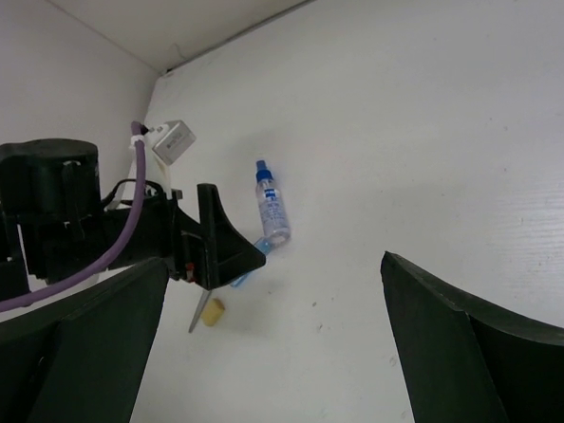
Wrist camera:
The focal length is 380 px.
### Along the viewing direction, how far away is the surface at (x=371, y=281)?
39.4 cm

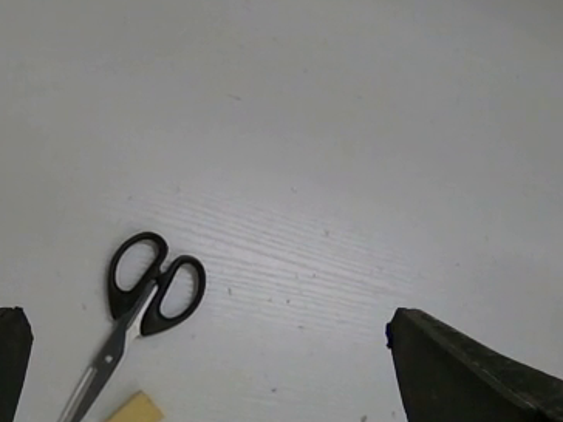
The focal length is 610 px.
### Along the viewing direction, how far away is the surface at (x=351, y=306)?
44.6 cm

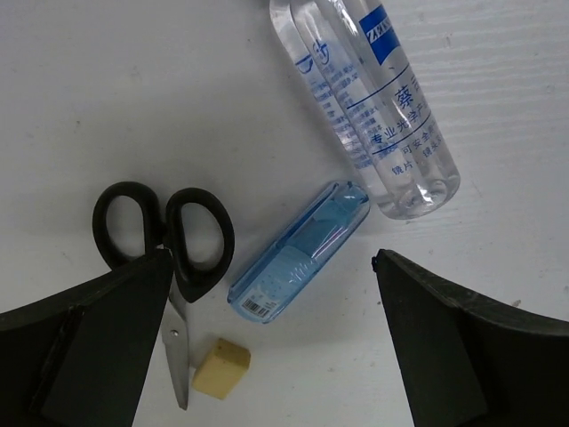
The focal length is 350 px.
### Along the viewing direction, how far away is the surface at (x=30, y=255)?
17.4 cm

